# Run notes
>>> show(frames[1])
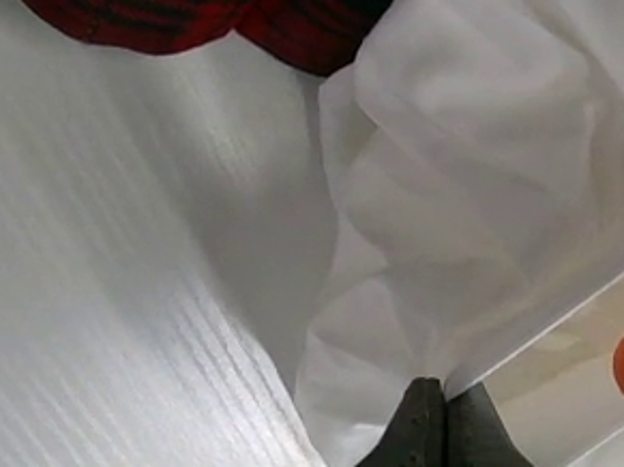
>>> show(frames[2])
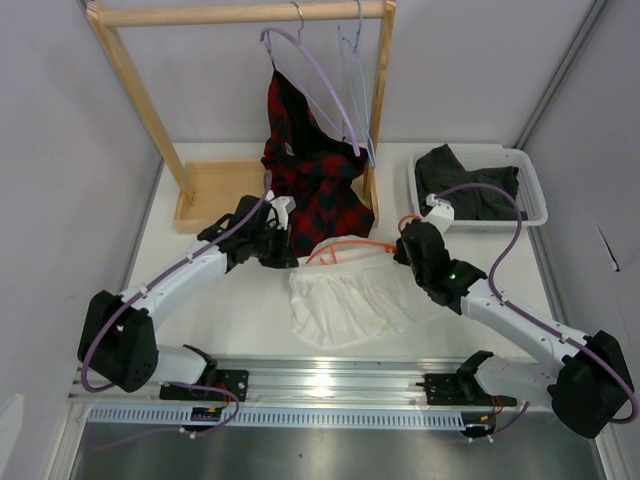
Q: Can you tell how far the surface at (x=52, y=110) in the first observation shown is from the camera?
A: Roughly 22.3 centimeters.
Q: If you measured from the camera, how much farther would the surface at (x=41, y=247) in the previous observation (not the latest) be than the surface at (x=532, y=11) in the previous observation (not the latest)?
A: Roughly 6.3 centimeters.
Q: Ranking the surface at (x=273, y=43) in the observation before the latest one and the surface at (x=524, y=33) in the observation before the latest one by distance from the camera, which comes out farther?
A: The surface at (x=273, y=43) in the observation before the latest one.
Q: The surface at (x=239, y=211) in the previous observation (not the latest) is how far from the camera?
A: Roughly 23.9 centimeters.
